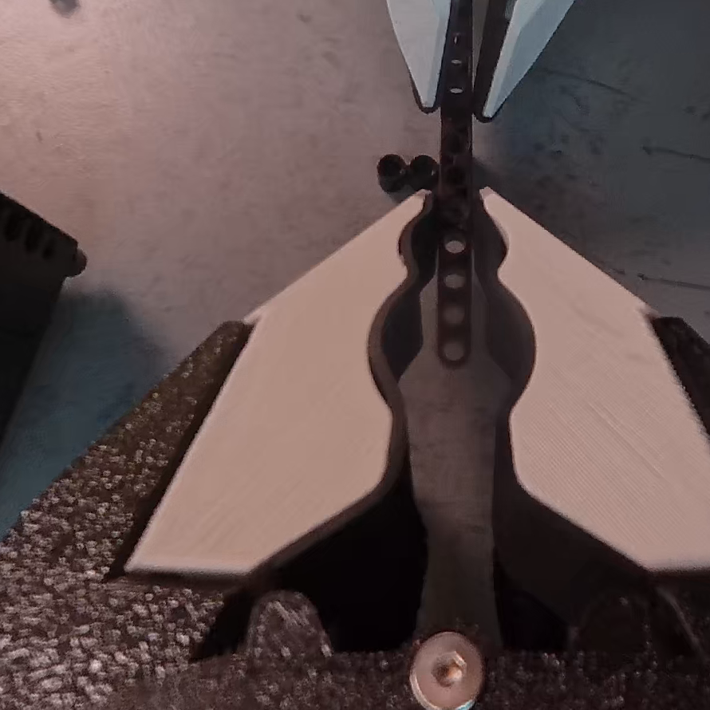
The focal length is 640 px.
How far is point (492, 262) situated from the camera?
0.119 meters

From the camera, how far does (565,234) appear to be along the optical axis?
0.161 m

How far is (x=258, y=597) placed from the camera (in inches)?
2.72

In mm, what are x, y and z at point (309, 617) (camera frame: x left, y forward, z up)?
(3, 64, -23)

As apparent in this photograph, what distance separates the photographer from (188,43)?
0.176 m

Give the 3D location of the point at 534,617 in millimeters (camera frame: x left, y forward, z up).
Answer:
(-42, 150, -58)

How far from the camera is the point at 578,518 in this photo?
68 mm

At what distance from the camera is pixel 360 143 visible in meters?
0.169

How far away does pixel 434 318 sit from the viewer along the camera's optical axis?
16.1cm

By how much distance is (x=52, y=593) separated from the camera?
7.1 centimetres

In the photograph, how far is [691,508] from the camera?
67 millimetres
